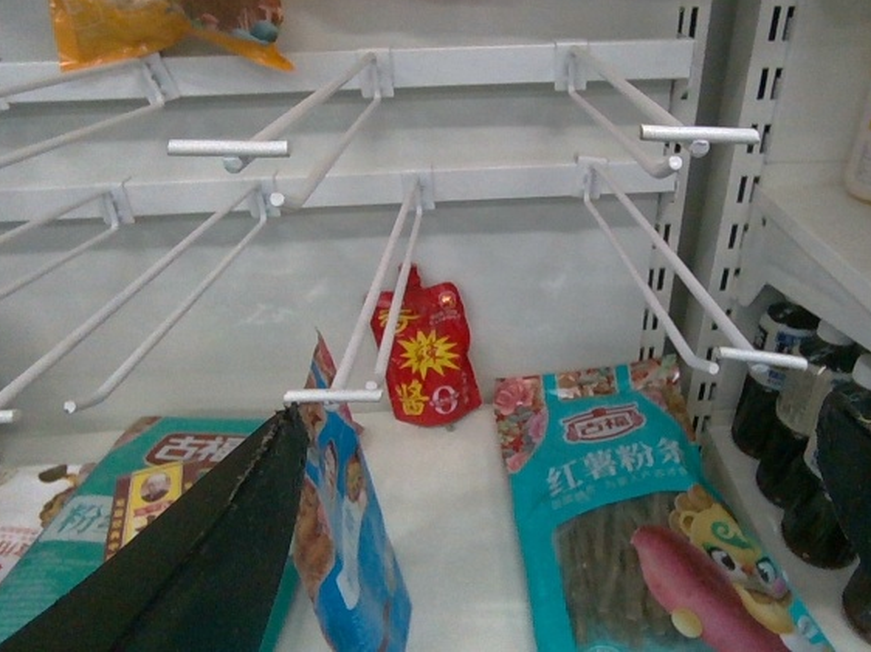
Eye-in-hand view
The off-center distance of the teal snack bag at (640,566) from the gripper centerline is 0.093 meters to the right.
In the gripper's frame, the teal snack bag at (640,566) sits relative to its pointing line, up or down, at 0.332 meters down.
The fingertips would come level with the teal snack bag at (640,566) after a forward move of 0.215 meters.
